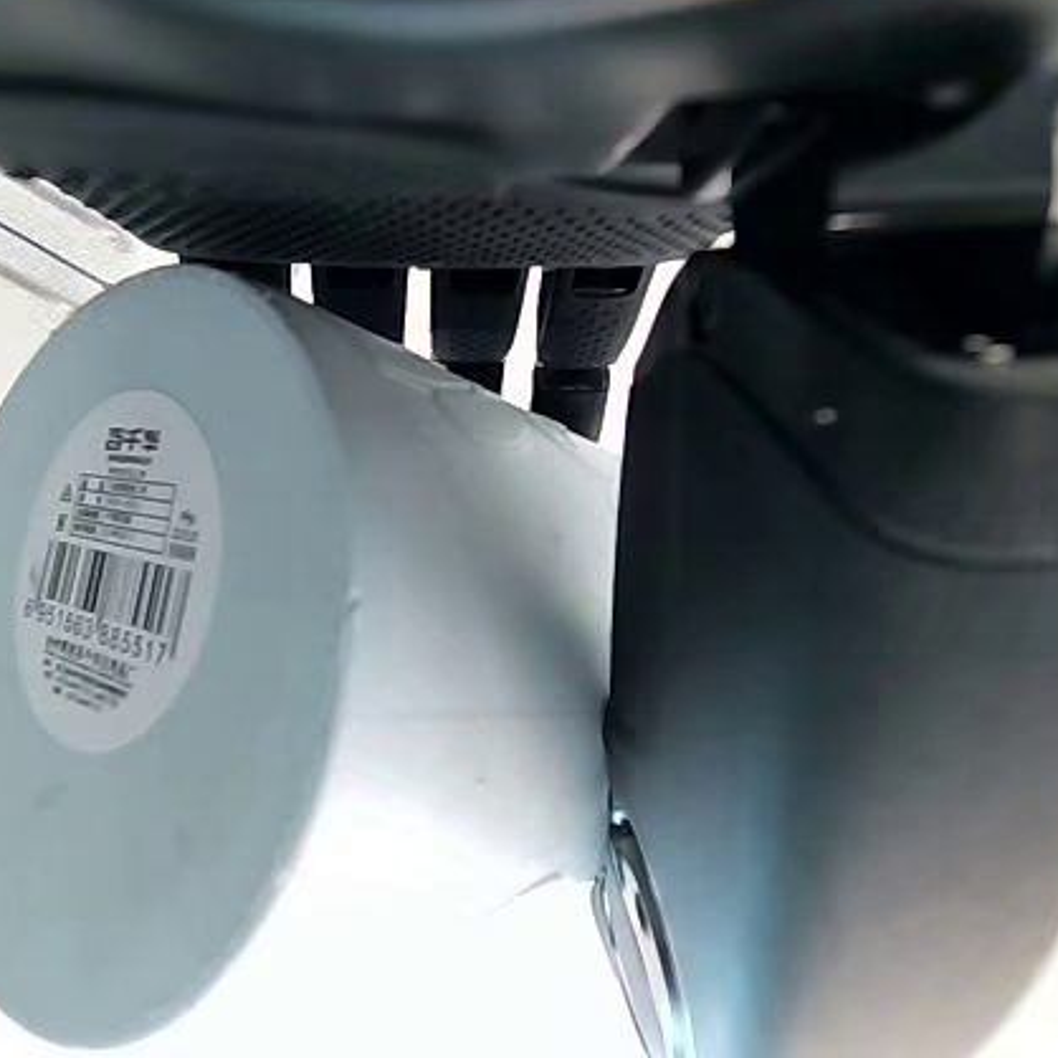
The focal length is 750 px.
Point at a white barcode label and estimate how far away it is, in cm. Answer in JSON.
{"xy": [125, 537], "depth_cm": 7.1}
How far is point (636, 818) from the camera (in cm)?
6.7
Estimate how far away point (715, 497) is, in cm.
5.2
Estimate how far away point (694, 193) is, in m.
0.06
